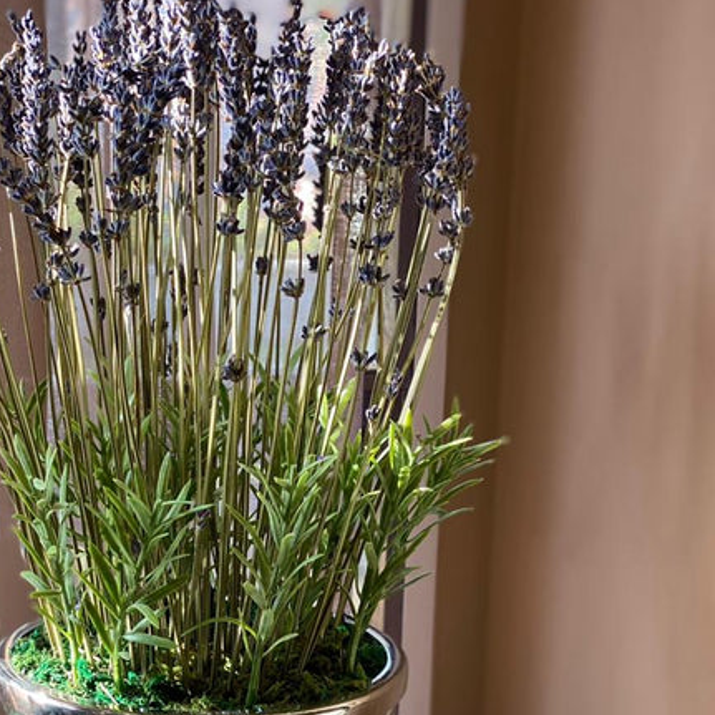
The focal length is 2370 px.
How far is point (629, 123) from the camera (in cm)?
86.8
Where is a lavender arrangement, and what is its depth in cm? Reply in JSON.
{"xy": [198, 329], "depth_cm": 71.7}
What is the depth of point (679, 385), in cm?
85.1
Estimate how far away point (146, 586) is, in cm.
71.0
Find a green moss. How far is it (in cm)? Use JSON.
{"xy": [193, 700], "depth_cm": 72.4}
